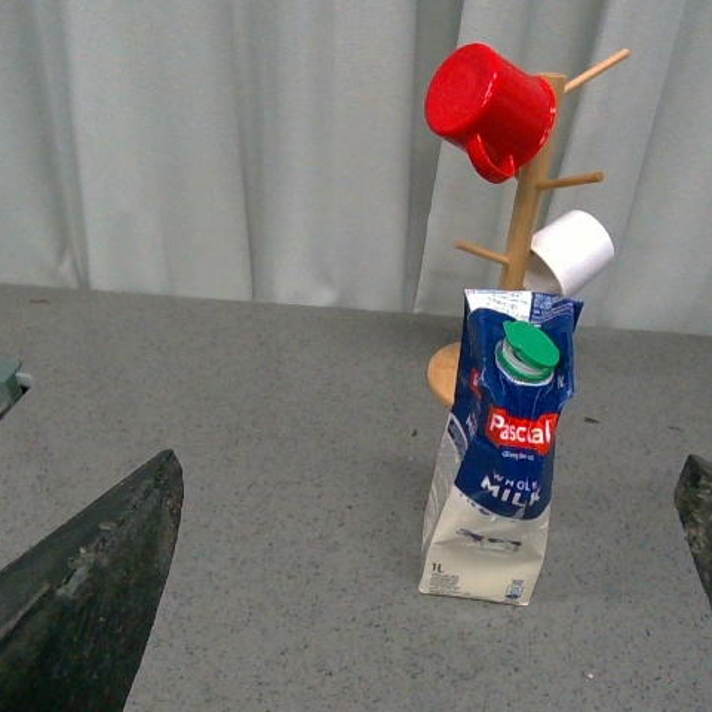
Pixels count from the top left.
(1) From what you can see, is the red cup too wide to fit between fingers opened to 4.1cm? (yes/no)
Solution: Yes.
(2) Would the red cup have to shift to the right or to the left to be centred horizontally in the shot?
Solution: Left.
